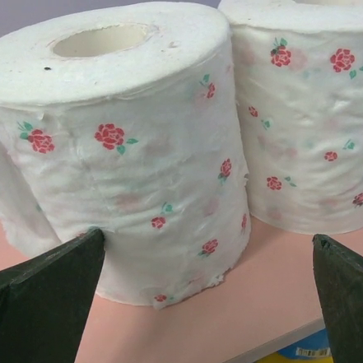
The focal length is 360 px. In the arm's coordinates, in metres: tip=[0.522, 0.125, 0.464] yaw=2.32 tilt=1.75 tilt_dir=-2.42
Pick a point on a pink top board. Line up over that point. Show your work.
Pink top board: at (291, 280)
Going straight down, the gripper lands at: (205, 240)
Error right in the picture ≈ 0.037 m
Error up in the picture ≈ 0.013 m (measured in the arm's xy plane; from this camera angle, the point appears below the landing spot)
Picture right, in the arm's axes = (cos(yaw), sin(yaw)) = (cos(2.32), sin(2.32)) = (-0.681, 0.732)
Picture up, in the arm's axes = (-sin(yaw), cos(yaw)) = (-0.732, -0.681)
Move = error right · picture right + error up · picture up = 0.037 · (-0.681, 0.732) + 0.013 · (-0.732, -0.681) = (-0.035, 0.018) m
Target = tip + move = (0.522, 0.125) + (-0.035, 0.018) = (0.487, 0.143) m
Length of the move = √((-0.035)² + 0.018²) = 0.039 m
Lined up before the move (within 0.02 m)? 0.039 ≥ 0.02, so no
